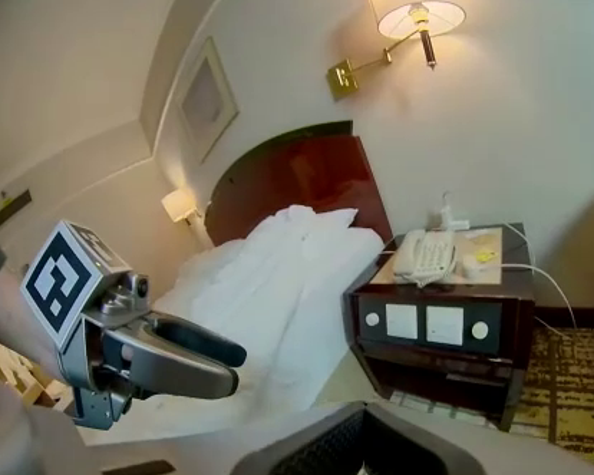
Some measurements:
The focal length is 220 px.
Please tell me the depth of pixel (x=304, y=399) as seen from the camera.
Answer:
Around 0.516 meters.
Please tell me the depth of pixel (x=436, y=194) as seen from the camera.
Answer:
Around 0.717 meters.
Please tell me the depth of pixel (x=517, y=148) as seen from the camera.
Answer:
Around 0.460 meters.
